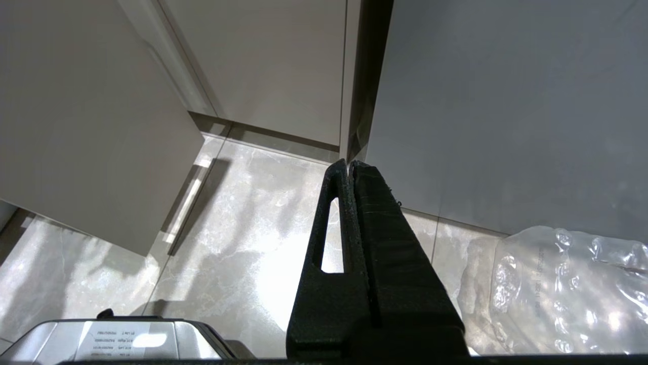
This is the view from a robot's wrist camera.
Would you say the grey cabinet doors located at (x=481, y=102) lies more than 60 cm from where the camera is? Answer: no
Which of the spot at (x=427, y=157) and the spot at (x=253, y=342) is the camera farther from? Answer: the spot at (x=253, y=342)
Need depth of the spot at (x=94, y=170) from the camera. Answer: about 51.9 cm
